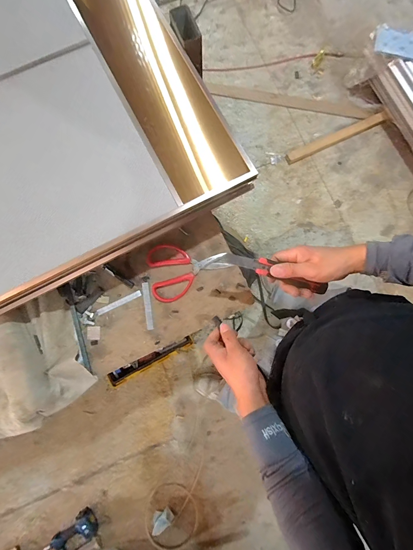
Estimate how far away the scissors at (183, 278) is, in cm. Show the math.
Opposite edges: (146, 260), (207, 260)
Real size parallel to the image plane ≈ 13.5 cm
Size in the image = 207 − 146 = 61 px
Focal length ≈ 270 px
Distance from the camera = focal length × real size / size in the image = 270 × 13.5 / 61 = 59.8 cm
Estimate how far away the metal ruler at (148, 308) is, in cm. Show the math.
Opposite edges: (144, 281), (151, 330)
Real size parallel to the image plane ≈ 10.7 cm
Size in the image = √((151 − 144)² + (330 − 281)²) = 49 px
Distance from the camera = focal length × real size / size in the image = 270 × 10.7 / 49 = 59.0 cm
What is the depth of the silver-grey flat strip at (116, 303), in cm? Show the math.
Opposite edges: (95, 314), (141, 292)
Real size parallel to the image plane ≈ 11.0 cm
Size in the image = √((141 − 95)² + (314 − 292)²) = 51 px
Distance from the camera = focal length × real size / size in the image = 270 × 11.0 / 51 = 58.2 cm
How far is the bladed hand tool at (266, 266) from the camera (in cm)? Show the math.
Opposite edges: (227, 254), (327, 289)
Real size parallel to the image plane ≈ 19.3 cm
Size in the image = √((327 − 227)² + (289 − 254)²) = 106 px
Distance from the camera = focal length × real size / size in the image = 270 × 19.3 / 106 = 49.2 cm
